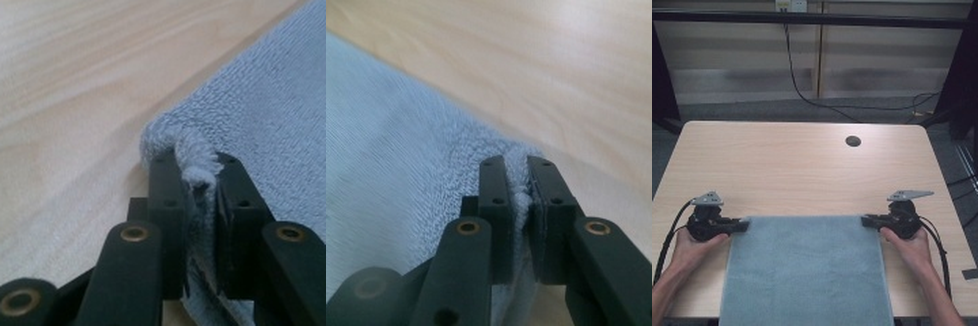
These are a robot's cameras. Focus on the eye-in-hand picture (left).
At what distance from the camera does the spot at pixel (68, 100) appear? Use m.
0.136 m
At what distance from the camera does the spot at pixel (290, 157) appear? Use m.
0.140 m
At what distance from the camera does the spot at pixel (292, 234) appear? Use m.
0.072 m
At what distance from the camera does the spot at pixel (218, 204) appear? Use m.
0.087 m
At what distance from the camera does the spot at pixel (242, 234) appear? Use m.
0.076 m
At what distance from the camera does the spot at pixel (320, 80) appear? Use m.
0.180 m
